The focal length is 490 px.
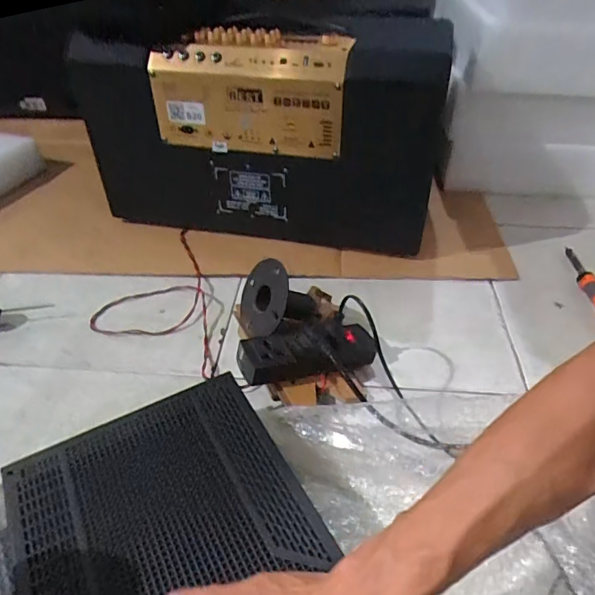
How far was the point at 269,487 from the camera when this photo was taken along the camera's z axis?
43.8 cm

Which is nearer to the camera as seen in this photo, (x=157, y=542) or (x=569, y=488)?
(x=569, y=488)

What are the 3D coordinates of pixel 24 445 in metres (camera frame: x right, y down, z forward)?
(-0.313, 0.169, 0.560)

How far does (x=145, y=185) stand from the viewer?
818 mm

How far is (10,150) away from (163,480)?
3.083 ft

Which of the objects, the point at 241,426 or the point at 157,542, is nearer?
the point at 157,542

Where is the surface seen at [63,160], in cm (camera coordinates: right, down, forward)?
(-49.4, -29.0, 103.4)

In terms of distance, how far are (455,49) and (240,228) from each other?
0.526 meters

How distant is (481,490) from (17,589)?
359mm

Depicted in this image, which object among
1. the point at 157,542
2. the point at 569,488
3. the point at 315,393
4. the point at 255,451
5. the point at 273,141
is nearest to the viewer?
the point at 569,488

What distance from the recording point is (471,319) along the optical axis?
695 mm

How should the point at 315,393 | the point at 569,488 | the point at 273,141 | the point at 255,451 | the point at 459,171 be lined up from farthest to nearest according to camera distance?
the point at 459,171 → the point at 273,141 → the point at 315,393 → the point at 255,451 → the point at 569,488

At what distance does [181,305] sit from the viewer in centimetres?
71.5

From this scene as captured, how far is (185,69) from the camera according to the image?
26.63 inches

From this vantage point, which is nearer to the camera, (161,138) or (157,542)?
(157,542)

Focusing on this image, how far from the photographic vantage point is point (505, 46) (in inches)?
28.26

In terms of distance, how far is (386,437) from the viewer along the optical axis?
1.746 ft

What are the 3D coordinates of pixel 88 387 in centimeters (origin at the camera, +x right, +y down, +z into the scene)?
(-26.2, 11.3, 61.3)

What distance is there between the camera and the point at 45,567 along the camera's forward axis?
39.0 centimetres

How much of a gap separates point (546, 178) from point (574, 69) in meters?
0.214

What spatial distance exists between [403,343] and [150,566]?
0.413 m

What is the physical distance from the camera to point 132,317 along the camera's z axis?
70.1 cm

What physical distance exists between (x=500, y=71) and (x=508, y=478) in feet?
2.201
